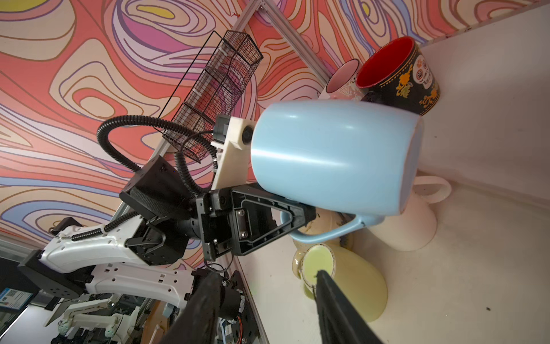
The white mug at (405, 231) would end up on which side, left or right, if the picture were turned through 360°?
right

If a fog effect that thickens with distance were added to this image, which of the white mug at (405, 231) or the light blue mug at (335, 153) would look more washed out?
the white mug

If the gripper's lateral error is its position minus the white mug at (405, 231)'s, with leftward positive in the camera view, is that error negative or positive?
positive

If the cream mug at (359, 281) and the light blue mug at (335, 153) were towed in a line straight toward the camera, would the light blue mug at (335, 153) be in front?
yes

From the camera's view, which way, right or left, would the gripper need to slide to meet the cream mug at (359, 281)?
right

